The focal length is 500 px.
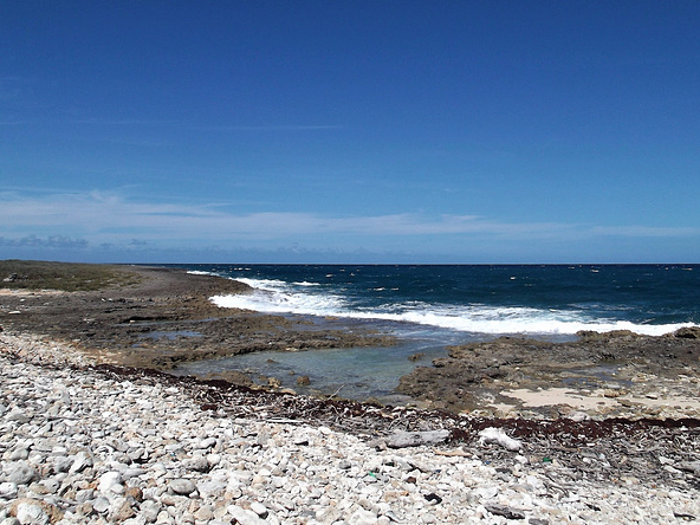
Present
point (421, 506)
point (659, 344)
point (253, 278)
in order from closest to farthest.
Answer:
point (421, 506)
point (659, 344)
point (253, 278)

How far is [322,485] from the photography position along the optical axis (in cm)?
576

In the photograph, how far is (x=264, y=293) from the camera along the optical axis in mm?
42196

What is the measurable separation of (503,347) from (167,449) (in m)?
12.7

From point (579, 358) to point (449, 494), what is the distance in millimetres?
11049

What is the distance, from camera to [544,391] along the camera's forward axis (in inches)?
455

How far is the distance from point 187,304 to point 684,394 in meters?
25.2

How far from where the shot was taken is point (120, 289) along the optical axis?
40995 millimetres

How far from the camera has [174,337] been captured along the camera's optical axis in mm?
18547

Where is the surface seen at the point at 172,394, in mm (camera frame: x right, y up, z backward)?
(-3396, -2522, -9555)

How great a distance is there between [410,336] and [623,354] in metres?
7.41

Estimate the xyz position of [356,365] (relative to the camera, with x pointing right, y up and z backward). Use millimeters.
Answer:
(190, -2981, -14333)

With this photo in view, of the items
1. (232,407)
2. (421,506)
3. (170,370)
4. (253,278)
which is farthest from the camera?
(253,278)

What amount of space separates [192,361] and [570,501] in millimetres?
11647

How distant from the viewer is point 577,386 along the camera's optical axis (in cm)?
1209

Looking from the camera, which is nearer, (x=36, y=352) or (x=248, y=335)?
(x=36, y=352)

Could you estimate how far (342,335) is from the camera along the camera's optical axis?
19346 mm

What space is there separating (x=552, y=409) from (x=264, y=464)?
6452mm

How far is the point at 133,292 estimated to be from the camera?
37.4m

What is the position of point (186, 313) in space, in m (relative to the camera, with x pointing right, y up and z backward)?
(-8.25, -2.61, -25.22)

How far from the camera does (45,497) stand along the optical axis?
485 centimetres

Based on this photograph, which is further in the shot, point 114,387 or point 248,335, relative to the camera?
point 248,335

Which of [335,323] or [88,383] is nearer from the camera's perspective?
[88,383]
